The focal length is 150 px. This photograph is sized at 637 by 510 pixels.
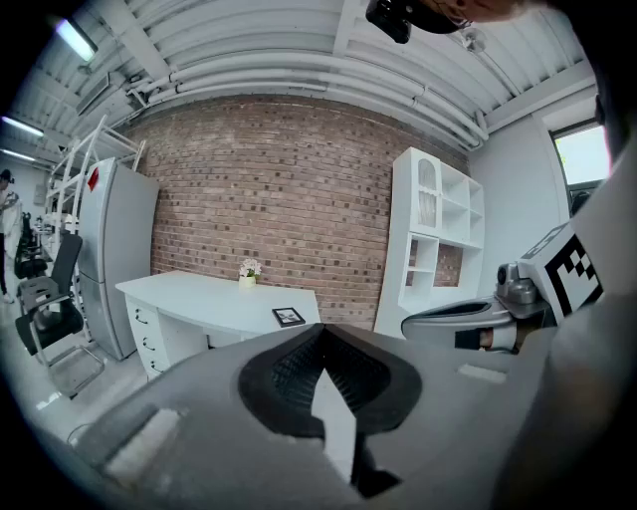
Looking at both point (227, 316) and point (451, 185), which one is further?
point (451, 185)

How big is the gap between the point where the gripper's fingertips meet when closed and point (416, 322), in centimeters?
8.8

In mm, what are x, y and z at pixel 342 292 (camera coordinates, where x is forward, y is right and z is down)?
(1187, 180, 333)

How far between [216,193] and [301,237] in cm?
78.5

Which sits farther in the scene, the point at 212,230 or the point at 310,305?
the point at 212,230

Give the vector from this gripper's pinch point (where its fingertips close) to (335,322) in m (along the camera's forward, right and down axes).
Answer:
(1.082, 0.120, 0.544)

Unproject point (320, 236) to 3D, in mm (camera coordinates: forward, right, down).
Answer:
(1145, 2, -114)

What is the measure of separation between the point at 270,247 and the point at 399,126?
69.50 inches

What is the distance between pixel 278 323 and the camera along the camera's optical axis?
0.585 metres

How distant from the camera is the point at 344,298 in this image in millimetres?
1192

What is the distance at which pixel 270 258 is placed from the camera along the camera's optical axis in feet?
3.627

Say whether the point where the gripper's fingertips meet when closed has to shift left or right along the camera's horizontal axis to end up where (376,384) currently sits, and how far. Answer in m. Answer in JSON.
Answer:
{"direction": "right", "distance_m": 0.017}

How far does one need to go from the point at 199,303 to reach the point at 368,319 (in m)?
1.245

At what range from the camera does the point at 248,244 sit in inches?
42.51

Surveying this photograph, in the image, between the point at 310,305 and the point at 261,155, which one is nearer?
the point at 310,305

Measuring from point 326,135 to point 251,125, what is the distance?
2.237 feet

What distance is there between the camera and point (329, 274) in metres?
1.167

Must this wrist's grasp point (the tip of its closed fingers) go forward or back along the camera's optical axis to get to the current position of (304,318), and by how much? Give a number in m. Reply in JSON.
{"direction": "forward", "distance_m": 0.553}

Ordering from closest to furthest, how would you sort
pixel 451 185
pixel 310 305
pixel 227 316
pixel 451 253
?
pixel 227 316, pixel 310 305, pixel 451 185, pixel 451 253

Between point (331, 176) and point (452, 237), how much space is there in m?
1.076

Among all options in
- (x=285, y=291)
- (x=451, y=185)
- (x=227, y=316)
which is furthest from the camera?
(x=451, y=185)

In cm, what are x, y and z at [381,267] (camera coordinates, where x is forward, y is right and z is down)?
(122.0, 51.8, 13.7)

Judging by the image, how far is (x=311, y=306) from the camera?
0.813m

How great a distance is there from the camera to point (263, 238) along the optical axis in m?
1.092

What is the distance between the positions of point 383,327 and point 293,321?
0.803 m

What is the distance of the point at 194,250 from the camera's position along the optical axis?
1.023 meters

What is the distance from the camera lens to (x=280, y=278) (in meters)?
1.121
